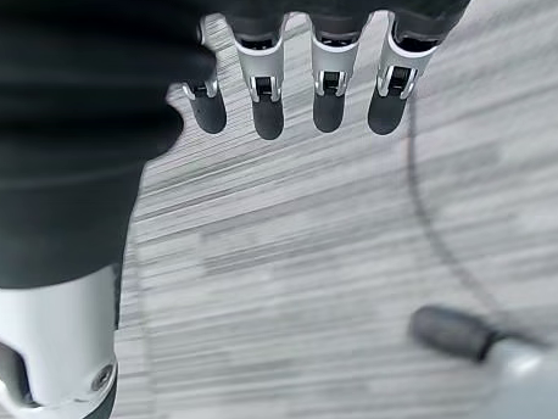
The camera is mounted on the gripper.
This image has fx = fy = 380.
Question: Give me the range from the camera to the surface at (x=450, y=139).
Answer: Close to 0.58m.

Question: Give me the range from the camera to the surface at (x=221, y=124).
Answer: Close to 0.21m.

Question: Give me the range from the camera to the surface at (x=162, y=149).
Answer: Close to 0.07m.

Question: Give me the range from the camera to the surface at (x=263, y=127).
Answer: Close to 0.20m.

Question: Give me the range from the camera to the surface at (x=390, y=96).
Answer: Close to 0.16m.

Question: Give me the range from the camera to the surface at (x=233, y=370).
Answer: Close to 0.67m.

